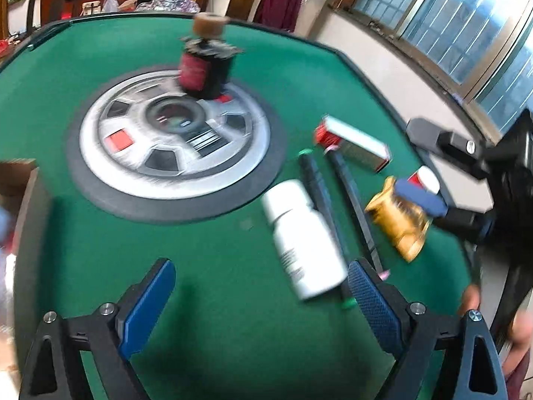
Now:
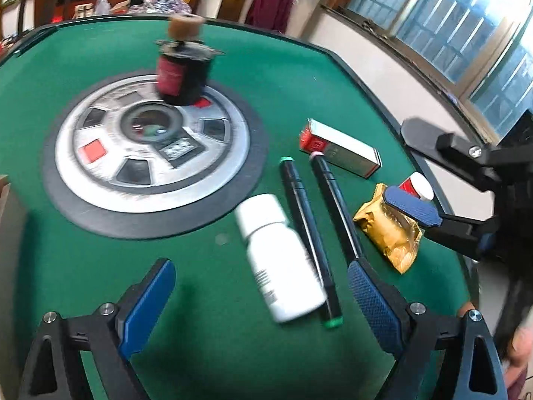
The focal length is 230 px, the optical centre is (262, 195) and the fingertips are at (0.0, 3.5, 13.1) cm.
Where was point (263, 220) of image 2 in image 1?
[290, 204]
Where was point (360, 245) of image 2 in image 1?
[371, 235]
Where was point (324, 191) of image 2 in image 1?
[338, 183]
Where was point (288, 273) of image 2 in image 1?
[311, 253]
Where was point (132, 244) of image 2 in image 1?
[162, 229]
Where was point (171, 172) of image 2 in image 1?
[197, 161]
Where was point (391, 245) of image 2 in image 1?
[399, 234]
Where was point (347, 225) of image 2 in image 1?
[359, 216]
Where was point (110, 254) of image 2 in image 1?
[140, 239]
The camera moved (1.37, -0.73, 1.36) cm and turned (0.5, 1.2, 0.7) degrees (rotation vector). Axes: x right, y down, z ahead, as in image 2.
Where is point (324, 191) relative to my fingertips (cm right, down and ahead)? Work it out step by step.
Match in image 1: (338, 183)
Lens distortion: small
Without the rotation = (338, 183) rotated by (-0.5, -1.2, -0.7) degrees = (333, 184)
Disparity in x = 333 - 324 = 9 px, too small to triangulate
Estimated depth: about 20.8 cm
Right of the camera: about 5.8 cm
Down from the camera: about -0.4 cm
Offset = (right, down, depth) - fingertips = (5.8, -0.4, 20.8) - (0.0, 3.5, 13.1) = (5.8, -3.9, 7.7) cm
Would closing now pinch that exact spot? no
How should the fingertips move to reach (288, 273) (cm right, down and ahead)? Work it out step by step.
Match in image 1: (311, 253)
Lens distortion: small
Without the rotation = (311, 253) rotated by (-0.5, -1.2, -0.7) degrees = (307, 254)
Disparity in x = 307 - 288 = 19 px
Pixels from centre = 307 - 262 = 45 px
Depth = (focal length * move right - pixels from centre * move ahead) / disparity = (230 * 1.37 - 45 * 1.36) / 19 = (315.1 - 61.2) / 19 = 253.9 / 19 = 13.4 cm
Right of the camera: about 1.6 cm
Down from the camera: about 4.7 cm
Offset = (right, down, depth) - fingertips = (1.6, 4.7, 13.4) - (0.0, 3.5, 13.1) = (1.6, 1.2, 0.3) cm
Would closing now pinch that exact spot? maybe
